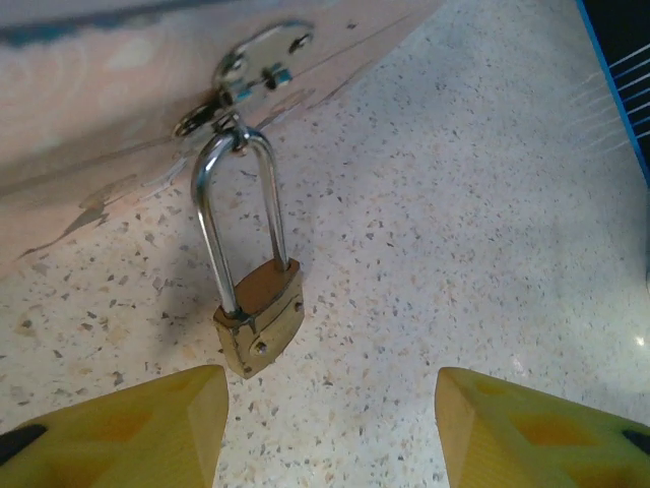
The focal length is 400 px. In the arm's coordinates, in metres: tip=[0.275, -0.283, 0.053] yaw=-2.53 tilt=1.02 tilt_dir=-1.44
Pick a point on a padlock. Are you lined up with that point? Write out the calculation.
Padlock: pixel (261, 317)
Going straight down, the gripper lands at: (250, 391)
Error right in the picture ≈ -0.009 m, ignoring height (the point only appears right of the landing spot because of the viewpoint)
Error up in the picture ≈ 0.019 m
Picture right, in the arm's axes = (cos(yaw), sin(yaw)) = (cos(-2.53), sin(-2.53)) = (-0.819, -0.574)
Picture up, in the arm's axes = (-sin(yaw), cos(yaw)) = (0.574, -0.819)
Move = error right · picture right + error up · picture up = -0.009 · (-0.819, -0.574) + 0.019 · (0.574, -0.819) = (0.018, -0.010) m
Goal = tip + move = (0.275, -0.283) + (0.018, -0.010) = (0.293, -0.293) m
Distance to move = √(0.018² + (-0.010)²) = 0.021 m
Lined up (within 0.02 m)? 0.021 ≥ 0.02, so no
